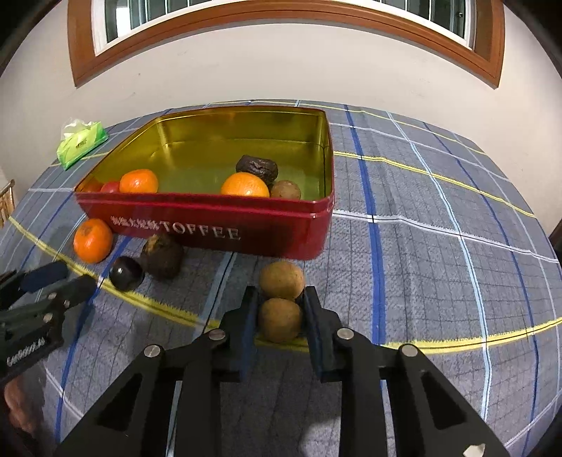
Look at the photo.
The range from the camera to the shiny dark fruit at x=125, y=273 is 4.7 inches.
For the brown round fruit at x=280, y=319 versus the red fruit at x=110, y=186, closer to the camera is the brown round fruit.
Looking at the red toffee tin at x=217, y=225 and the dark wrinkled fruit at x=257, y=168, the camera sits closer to the red toffee tin.
